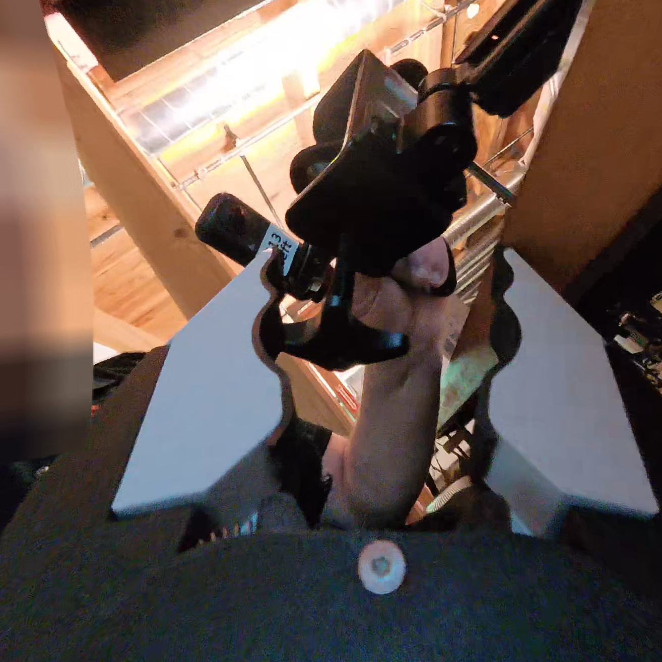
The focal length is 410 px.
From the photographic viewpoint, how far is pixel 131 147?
1420 millimetres

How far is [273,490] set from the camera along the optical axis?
0.078 metres

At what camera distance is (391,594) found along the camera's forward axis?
0.051 meters

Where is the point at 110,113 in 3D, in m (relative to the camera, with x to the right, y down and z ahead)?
(-0.778, -0.796, 1.508)

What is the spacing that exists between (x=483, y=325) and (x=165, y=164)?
134.19 inches

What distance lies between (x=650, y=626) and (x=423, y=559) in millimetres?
25

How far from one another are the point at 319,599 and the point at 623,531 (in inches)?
1.67

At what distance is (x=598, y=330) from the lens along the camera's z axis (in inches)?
9.65

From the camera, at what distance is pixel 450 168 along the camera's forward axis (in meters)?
0.152

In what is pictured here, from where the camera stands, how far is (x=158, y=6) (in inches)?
63.40

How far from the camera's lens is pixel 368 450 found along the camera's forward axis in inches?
15.72

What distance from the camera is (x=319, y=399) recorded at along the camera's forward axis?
41.75 inches

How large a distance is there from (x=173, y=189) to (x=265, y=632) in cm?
150.1

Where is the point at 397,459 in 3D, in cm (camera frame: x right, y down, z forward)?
(6.6, 11.6, 38.8)

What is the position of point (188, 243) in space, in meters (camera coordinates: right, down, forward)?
(-0.413, -0.274, 1.263)

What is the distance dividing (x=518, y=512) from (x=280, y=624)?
0.139ft

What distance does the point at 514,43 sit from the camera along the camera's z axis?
0.110m
